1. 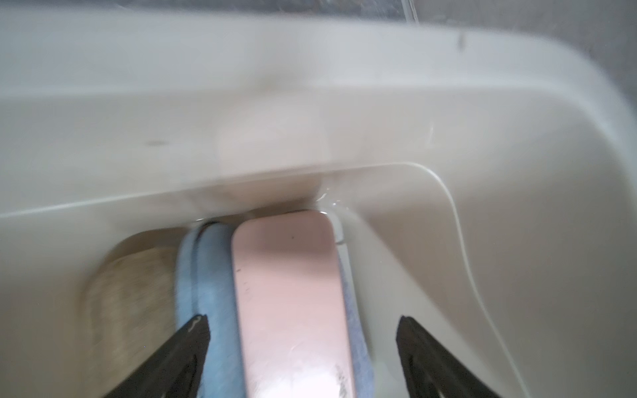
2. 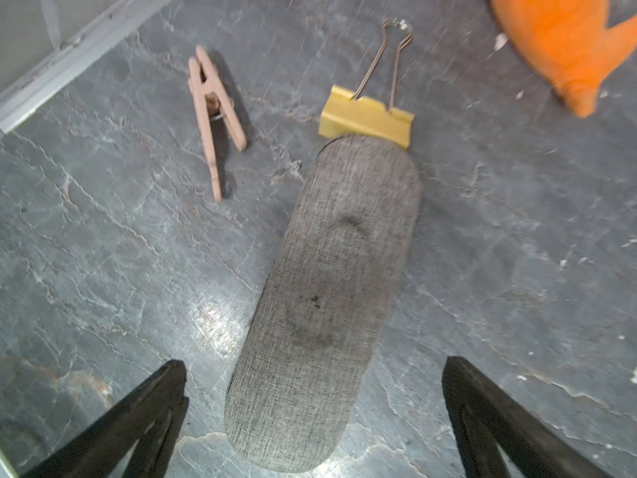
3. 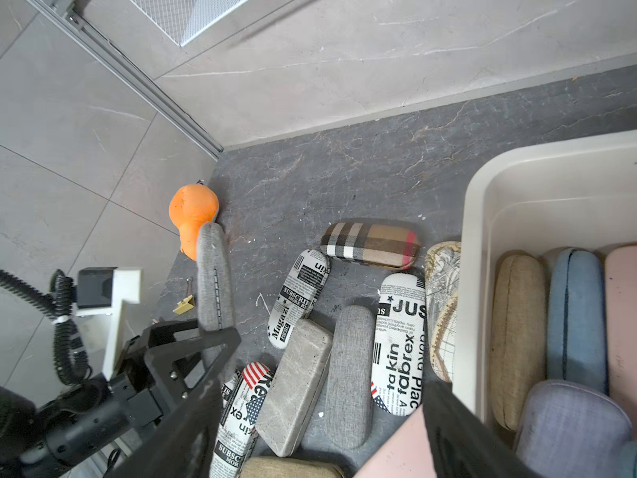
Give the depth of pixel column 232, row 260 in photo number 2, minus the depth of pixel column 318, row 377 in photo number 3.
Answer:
-20.8 cm
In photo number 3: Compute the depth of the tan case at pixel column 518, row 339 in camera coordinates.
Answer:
24.2 cm
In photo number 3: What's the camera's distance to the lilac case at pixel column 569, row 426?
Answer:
19.0 cm
